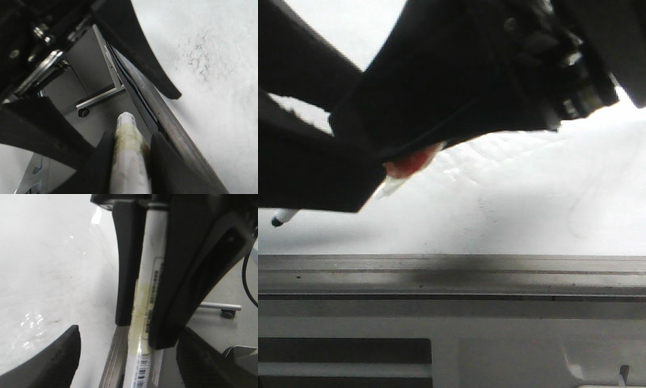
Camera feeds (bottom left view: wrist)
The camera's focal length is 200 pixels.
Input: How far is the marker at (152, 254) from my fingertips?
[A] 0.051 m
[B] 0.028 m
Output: [A]
